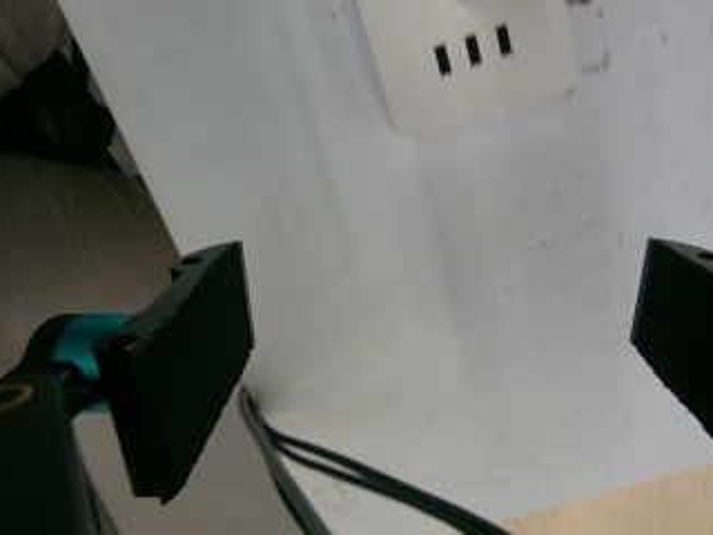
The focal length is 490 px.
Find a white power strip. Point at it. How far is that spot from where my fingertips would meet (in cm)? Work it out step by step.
Where the fingertips would meet: at (432, 295), depth: about 11.2 cm
White power strip: at (475, 56), depth: about 21.3 cm
Forward = object depth - fingertip depth = 21.3 - 11.2 = 10.1 cm
Right of the fingertips: about 2.7 cm
Down from the fingertips: about -9.9 cm
Total distance = sqrt(forward^2 + right^2 + down^2) = sqrt(10.1^2 + 2.7^2 + (-9.9)^2) = 14.4 cm
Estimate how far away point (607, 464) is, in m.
0.328
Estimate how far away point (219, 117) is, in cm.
24.4
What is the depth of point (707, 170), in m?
0.264
